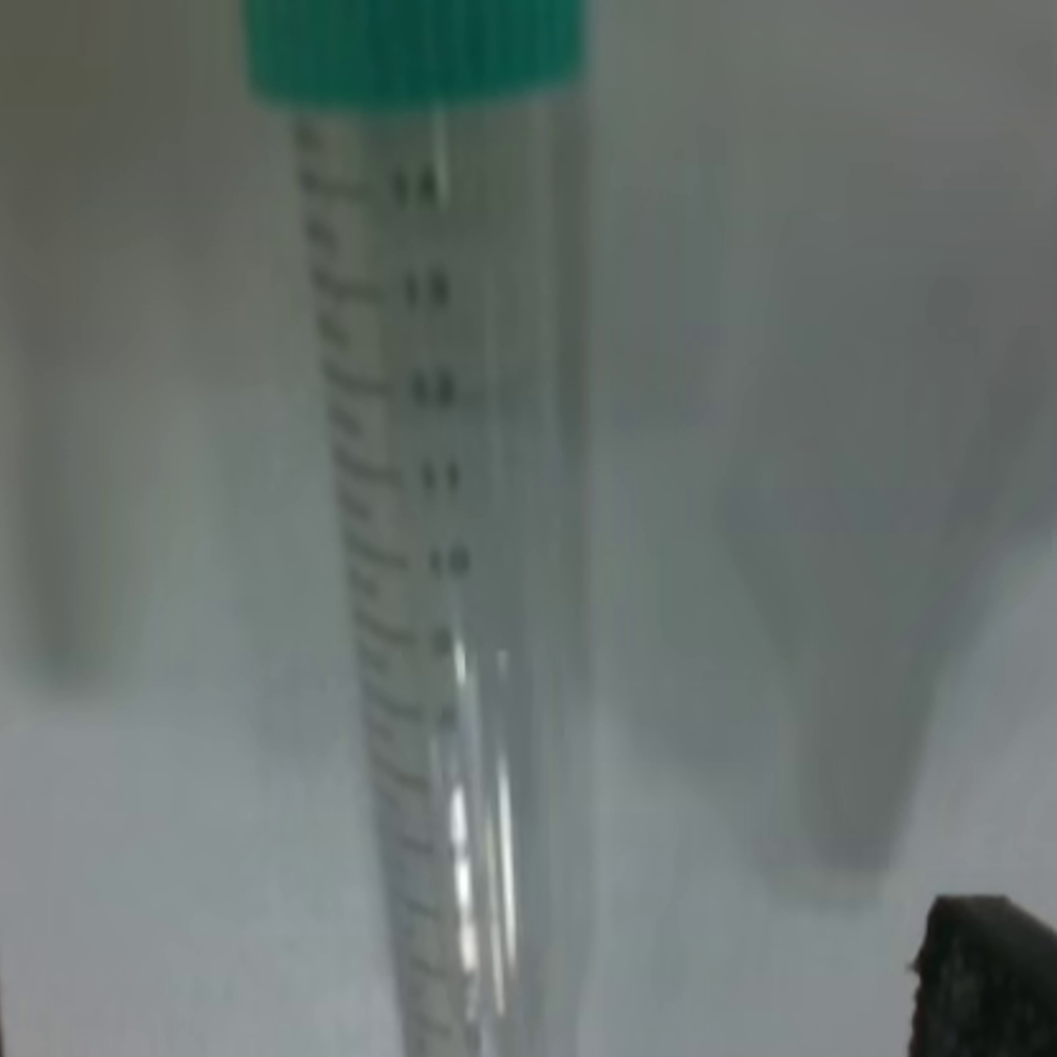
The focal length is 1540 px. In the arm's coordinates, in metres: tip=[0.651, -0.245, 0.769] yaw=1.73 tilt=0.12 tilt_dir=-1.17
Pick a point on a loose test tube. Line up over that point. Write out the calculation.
Loose test tube: at (440, 715)
Where the gripper would land: (452, 863)
Error right in the picture ≈ -0.001 m
Error up in the picture ≈ 0.015 m
Picture right, in the arm's axes = (cos(yaw), sin(yaw)) = (cos(1.73), sin(1.73)) = (-0.159, 0.987)
Picture up, in the arm's axes = (-sin(yaw), cos(yaw)) = (-0.987, -0.159)
Move = error right × picture right + error up × picture up = -0.001 × (-0.159, 0.987) + 0.015 × (-0.987, -0.159) = (-0.015, -0.003) m
Target = tip + move = (0.651, -0.245) + (-0.015, -0.003) = (0.636, -0.248) m
Distance to move = √((-0.015)² + (-0.003)²) = 0.015 m
Lined up already (within 0.02 m)? 0.015 < 0.02, so yes
